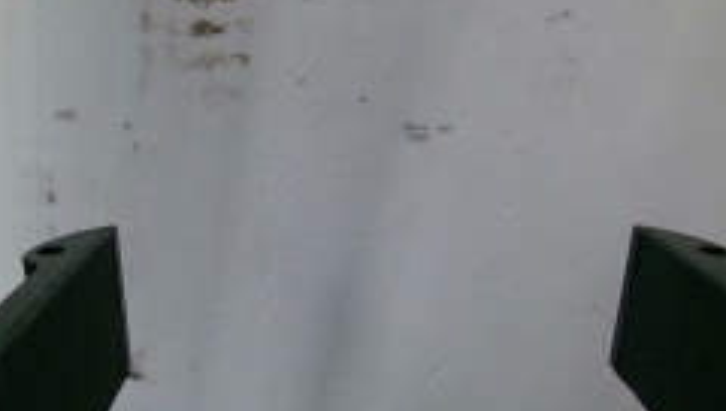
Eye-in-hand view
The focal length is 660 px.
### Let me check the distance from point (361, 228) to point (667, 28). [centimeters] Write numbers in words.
Twelve centimetres

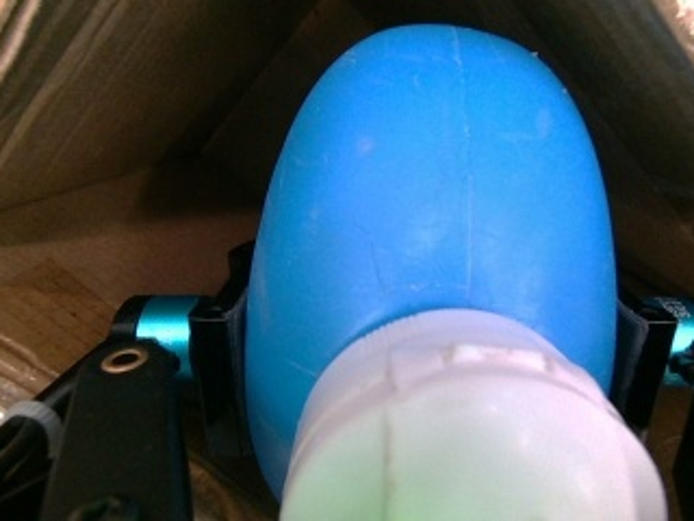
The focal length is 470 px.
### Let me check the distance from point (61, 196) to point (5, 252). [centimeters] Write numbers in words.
Three centimetres

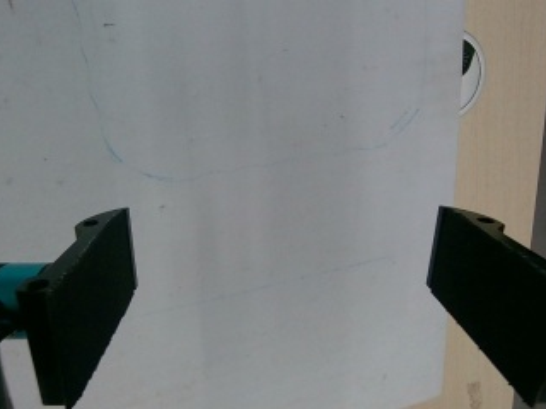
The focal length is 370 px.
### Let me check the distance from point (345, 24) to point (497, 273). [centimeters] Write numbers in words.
Sixteen centimetres

